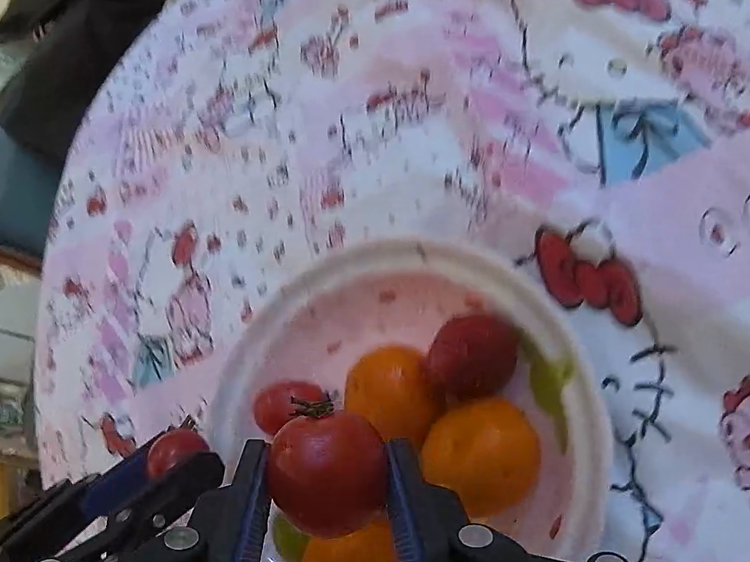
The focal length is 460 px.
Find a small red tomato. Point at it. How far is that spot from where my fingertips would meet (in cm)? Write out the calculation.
Where the fingertips would meet: pixel (329, 463), depth ≈ 12.9 cm
Small red tomato: pixel (272, 404), depth ≈ 21.6 cm
Forward = object depth - fingertip depth = 21.6 - 12.9 = 8.7 cm
Right of the fingertips ≈ -2.7 cm
Down from the fingertips ≈ -0.4 cm
Distance = sqrt(forward^2 + right^2 + down^2) = sqrt(8.7^2 + (-2.7)^2 + (-0.4)^2) = 9.1 cm
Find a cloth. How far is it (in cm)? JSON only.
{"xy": [653, 58], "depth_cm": 12.8}
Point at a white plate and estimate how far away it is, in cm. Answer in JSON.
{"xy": [387, 291], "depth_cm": 20.5}
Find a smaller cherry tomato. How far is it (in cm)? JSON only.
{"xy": [174, 447], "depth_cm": 18.8}
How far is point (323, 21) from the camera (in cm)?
29.4
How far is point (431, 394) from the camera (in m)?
0.16
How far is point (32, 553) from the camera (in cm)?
15.6
